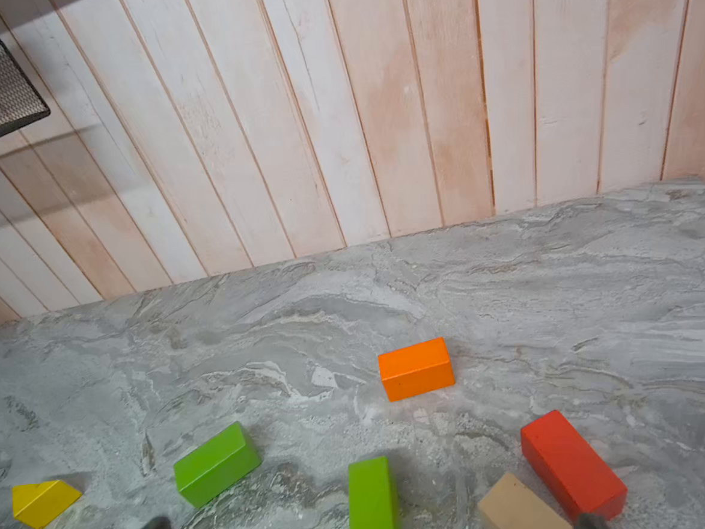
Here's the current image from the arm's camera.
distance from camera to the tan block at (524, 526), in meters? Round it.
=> The distance from the camera to the tan block at (524, 526) is 0.23 m.
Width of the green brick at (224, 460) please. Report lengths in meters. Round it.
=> The span of the green brick at (224, 460) from edge to edge is 0.04 m.
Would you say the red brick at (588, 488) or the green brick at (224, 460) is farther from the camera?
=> Out of the red brick at (588, 488) and the green brick at (224, 460), the one further from the camera is the green brick.
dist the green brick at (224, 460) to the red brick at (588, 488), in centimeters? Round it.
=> The green brick at (224, 460) and the red brick at (588, 488) sit about 27 cm from each other.
